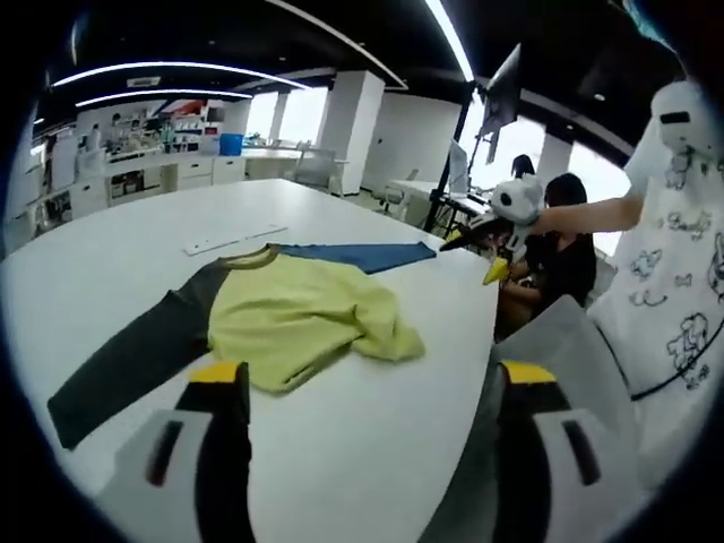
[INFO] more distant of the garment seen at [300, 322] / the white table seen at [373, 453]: garment
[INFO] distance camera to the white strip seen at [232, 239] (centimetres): 50.7
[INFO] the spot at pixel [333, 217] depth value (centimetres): 80.5
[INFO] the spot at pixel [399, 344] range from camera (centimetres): 32.1
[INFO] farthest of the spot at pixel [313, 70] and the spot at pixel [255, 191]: spot at pixel [313, 70]
